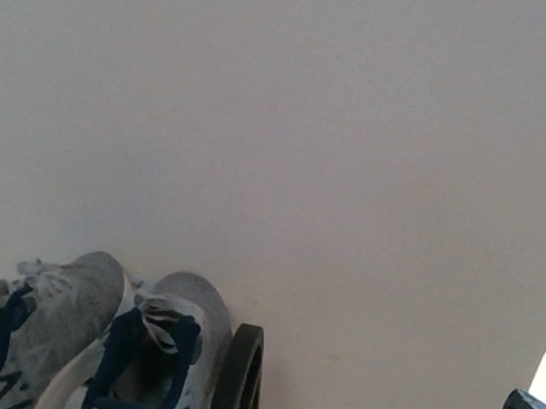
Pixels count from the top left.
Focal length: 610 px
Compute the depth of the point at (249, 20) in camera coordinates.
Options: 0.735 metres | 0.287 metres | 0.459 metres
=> 0.459 metres
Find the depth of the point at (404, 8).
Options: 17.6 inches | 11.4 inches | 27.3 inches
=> 17.6 inches
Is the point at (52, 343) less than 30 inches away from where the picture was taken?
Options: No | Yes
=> Yes
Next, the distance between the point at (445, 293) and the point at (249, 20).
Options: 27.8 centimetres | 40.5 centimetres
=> 27.8 centimetres
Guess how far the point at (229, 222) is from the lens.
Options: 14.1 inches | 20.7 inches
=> 20.7 inches
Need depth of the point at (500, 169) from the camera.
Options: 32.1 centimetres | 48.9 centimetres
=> 48.9 centimetres
